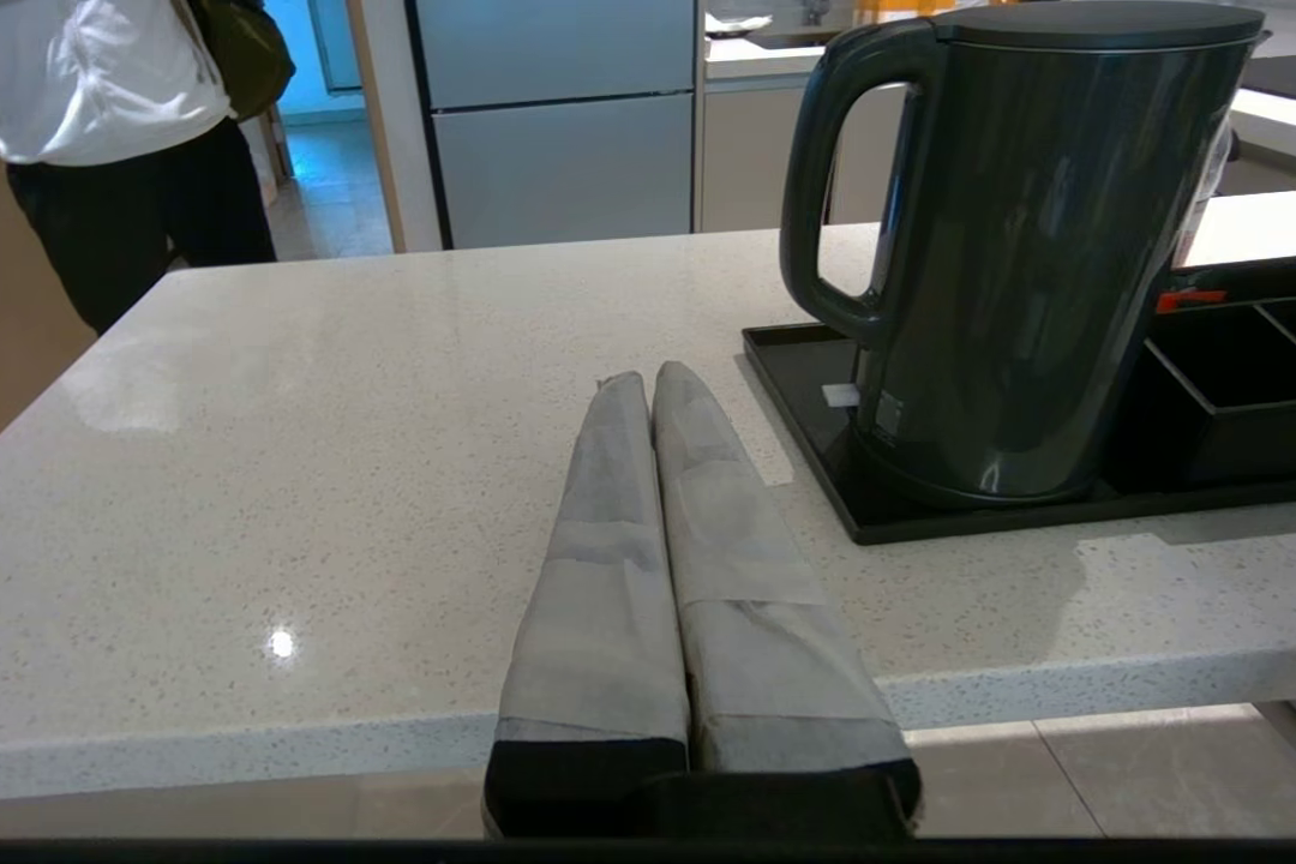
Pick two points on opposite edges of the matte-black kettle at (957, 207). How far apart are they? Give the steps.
Actual span ≈ 18.7 cm
Opposite edges: (793, 146), (1162, 283)
Span in the image = sqrt((1162 - 793)^2 + (283 - 146)^2) = 394 px
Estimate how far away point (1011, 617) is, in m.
0.385
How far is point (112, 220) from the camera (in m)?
1.444
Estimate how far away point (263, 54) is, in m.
1.520
